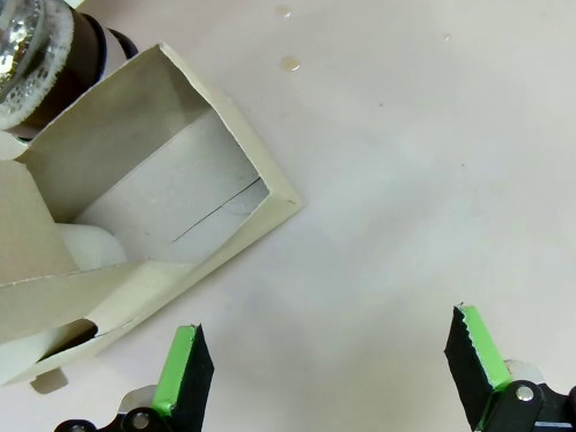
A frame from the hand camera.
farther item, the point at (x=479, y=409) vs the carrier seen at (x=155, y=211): carrier seen at (x=155, y=211)
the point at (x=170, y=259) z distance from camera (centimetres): 25.5
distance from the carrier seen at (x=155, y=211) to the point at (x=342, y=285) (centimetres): 12.5
